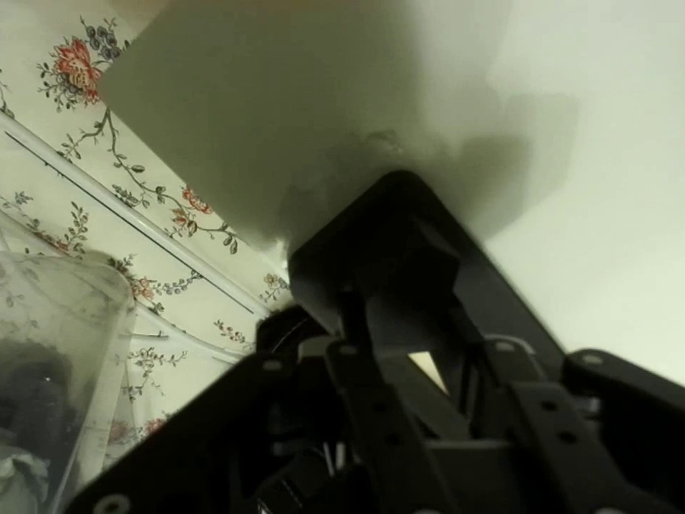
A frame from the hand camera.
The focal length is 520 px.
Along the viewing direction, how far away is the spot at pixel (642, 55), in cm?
18.6 cm

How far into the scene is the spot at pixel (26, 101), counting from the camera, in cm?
34.0 cm

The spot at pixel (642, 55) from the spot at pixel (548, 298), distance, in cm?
9.5 cm

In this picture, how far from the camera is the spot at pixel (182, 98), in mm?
172 mm

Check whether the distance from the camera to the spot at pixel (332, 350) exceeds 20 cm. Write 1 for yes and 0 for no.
0

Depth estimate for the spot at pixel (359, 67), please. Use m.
0.175 m

